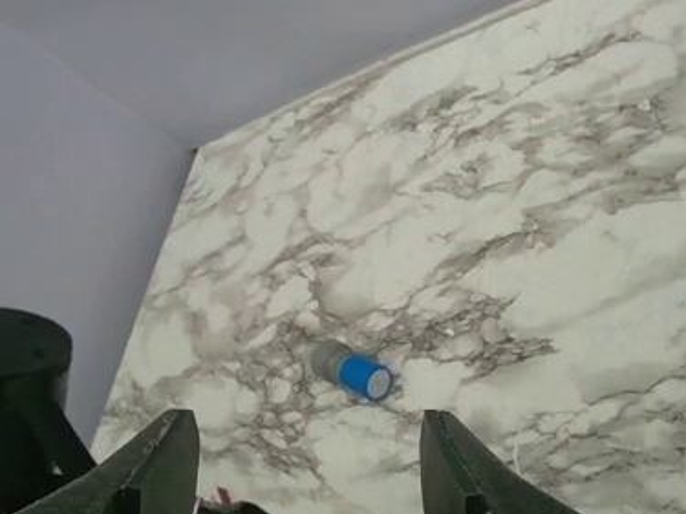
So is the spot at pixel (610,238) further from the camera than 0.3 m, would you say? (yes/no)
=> Yes.
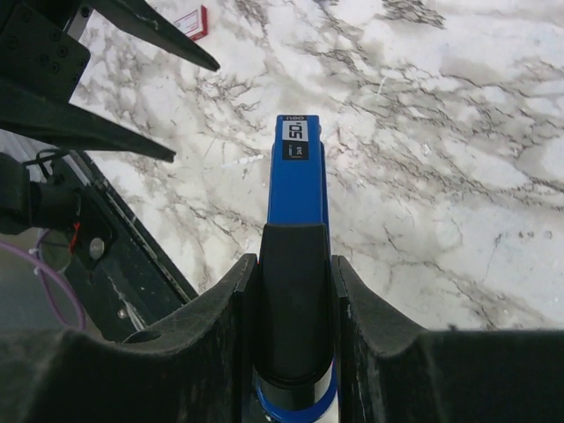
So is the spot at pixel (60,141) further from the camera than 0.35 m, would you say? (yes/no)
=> No.
